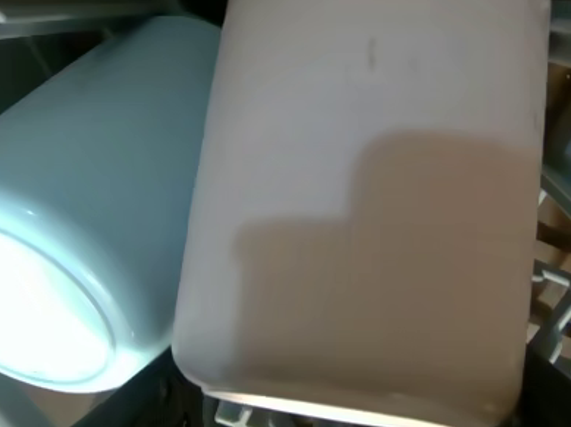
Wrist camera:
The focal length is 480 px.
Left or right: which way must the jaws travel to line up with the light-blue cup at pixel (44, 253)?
left
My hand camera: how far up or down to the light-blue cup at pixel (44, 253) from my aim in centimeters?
up: 3.1 centimeters
